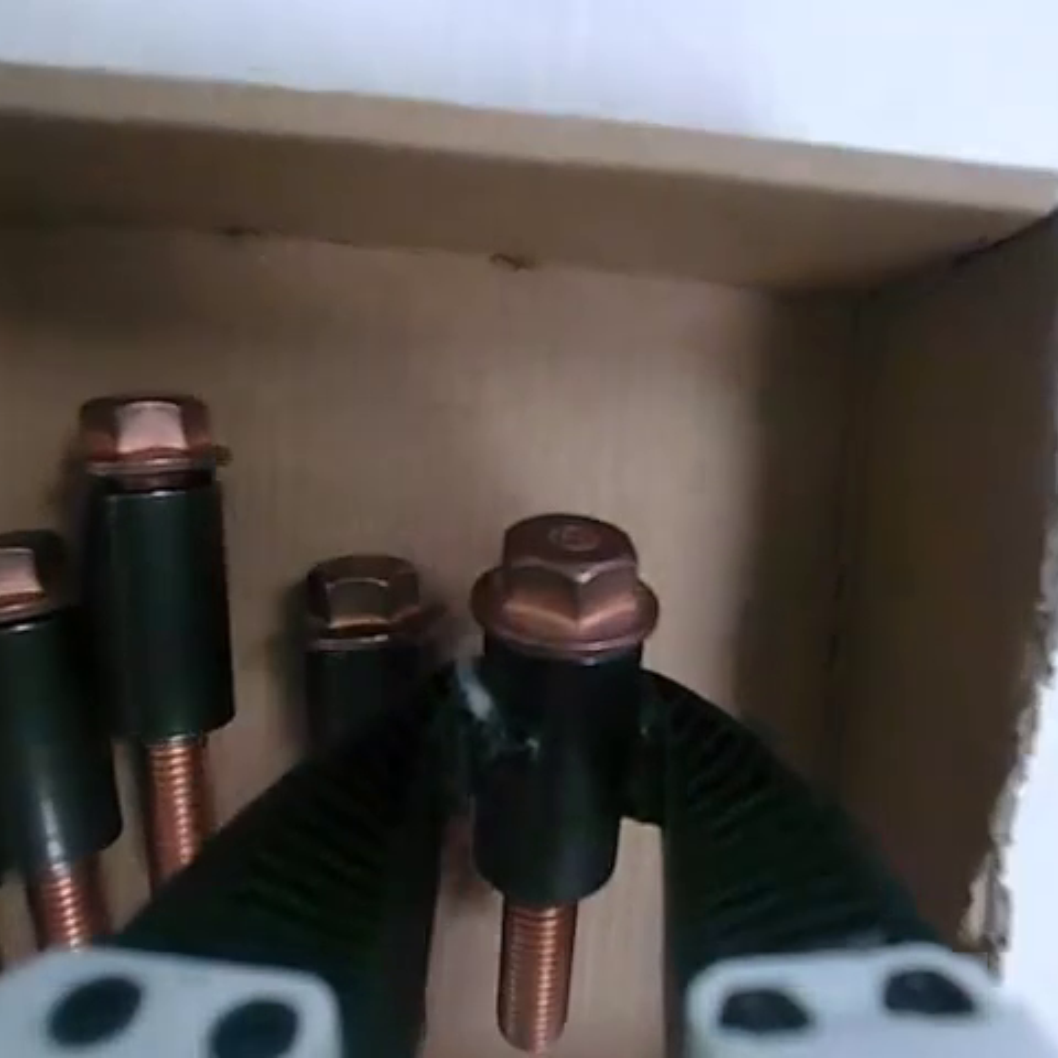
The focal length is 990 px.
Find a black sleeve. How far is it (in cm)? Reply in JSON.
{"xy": [549, 792], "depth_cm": 12.0}
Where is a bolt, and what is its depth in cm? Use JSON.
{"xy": [565, 583], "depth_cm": 11.2}
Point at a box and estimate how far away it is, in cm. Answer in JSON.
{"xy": [477, 197], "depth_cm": 11.9}
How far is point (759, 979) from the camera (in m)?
0.078
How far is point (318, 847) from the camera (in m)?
0.097
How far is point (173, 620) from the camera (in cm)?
13.6
